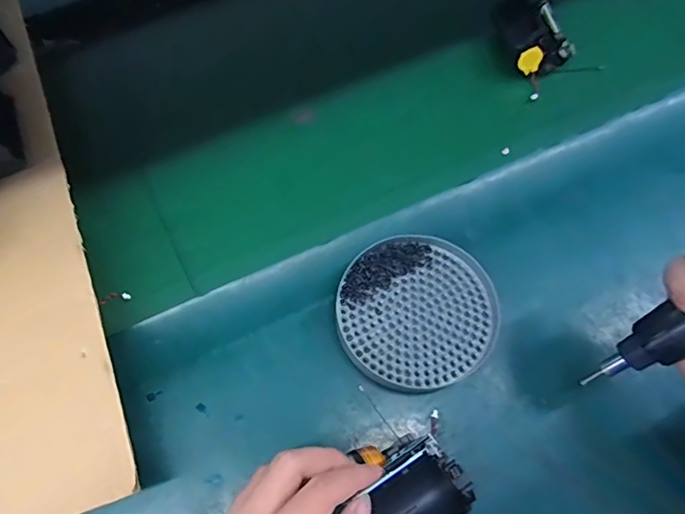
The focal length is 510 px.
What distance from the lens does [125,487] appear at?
270mm

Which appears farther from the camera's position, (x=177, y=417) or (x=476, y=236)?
(x=476, y=236)

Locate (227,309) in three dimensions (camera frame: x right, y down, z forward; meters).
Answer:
(-0.087, 0.040, 0.375)

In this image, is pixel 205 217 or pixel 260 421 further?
pixel 205 217

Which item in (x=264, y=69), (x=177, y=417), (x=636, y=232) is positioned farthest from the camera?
(x=264, y=69)

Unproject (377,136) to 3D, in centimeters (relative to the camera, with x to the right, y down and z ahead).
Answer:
(2.8, -10.3, 47.3)

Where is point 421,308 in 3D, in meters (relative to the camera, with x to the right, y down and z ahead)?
(0.057, 0.039, 0.383)

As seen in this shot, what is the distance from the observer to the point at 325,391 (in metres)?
0.363

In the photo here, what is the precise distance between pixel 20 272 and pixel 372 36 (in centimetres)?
38.7

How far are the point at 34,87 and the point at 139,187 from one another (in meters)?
0.104

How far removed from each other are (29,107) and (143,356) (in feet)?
0.673

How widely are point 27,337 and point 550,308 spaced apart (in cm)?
37.5

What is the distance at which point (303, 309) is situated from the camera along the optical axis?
1.251 ft

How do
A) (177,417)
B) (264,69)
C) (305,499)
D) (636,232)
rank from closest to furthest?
(305,499), (177,417), (636,232), (264,69)

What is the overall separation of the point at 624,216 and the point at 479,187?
120 mm

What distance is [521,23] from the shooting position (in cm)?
50.8

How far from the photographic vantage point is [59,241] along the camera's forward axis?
1.120 feet

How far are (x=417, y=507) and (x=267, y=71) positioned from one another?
403 millimetres

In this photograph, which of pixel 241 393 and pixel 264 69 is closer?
pixel 241 393

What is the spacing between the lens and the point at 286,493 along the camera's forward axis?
0.892 feet

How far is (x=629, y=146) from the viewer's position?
47.0 centimetres

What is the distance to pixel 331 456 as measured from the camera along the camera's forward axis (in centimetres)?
30.1

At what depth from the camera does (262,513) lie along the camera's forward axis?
25.9 centimetres
